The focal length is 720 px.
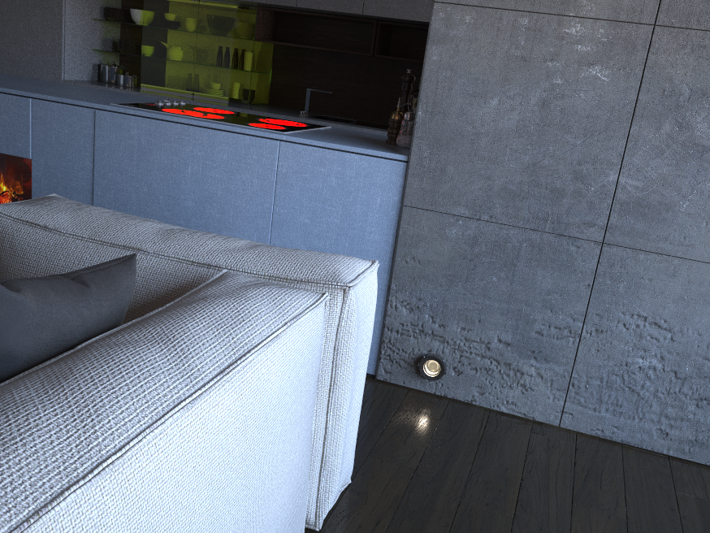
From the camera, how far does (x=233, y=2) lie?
532 centimetres

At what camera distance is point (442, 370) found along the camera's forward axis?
2578mm

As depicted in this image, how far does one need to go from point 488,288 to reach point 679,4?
103 cm

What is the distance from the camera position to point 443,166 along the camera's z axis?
244cm

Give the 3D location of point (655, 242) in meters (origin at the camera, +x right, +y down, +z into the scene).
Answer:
(0.95, -0.08, 2.29)

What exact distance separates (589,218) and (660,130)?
334mm

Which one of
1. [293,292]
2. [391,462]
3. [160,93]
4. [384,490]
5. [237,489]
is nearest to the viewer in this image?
[237,489]

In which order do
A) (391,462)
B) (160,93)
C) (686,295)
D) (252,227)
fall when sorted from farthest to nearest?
(160,93) → (252,227) → (686,295) → (391,462)

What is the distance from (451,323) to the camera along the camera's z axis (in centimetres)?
256

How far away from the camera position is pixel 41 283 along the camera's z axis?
3.78 feet

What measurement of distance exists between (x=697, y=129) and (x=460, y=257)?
826mm

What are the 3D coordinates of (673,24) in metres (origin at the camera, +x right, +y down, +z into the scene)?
(0.94, -0.71, 2.14)

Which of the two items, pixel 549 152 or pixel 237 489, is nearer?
pixel 237 489

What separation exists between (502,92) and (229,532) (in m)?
1.69

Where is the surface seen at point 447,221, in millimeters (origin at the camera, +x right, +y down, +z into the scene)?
(316, -155, 2479)

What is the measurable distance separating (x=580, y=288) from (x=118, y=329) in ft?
5.31

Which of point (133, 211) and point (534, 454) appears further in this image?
point (133, 211)

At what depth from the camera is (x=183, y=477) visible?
101 centimetres

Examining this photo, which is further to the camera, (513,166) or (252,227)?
(252,227)

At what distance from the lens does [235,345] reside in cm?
123

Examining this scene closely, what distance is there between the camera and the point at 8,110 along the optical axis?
9.70 feet

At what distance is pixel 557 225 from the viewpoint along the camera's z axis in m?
2.37

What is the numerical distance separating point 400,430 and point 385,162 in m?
0.91
